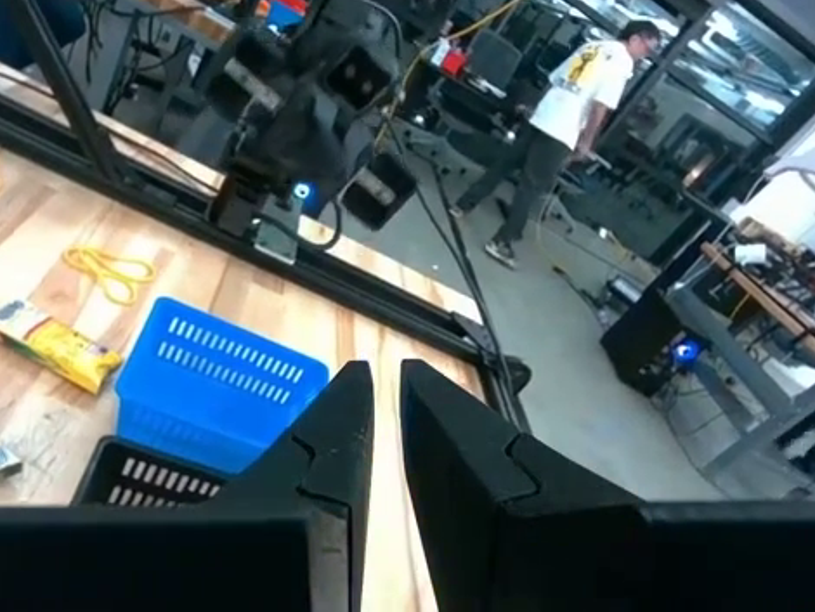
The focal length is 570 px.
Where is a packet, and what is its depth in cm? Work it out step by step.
Pixel: (18, 326)
Edge pixels: (40, 363), (60, 325)
Span in the image = √((60 − 40)² + (363 − 325)²) = 43 px
True span ≈ 3.0 cm
Depth = focal length × true span / span in the image = 570 × 3.0 / 43 = 39.8 cm
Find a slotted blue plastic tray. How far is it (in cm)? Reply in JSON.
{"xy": [217, 387], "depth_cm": 47.7}
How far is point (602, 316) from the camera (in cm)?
392.8
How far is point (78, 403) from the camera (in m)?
0.401
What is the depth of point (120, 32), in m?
1.498
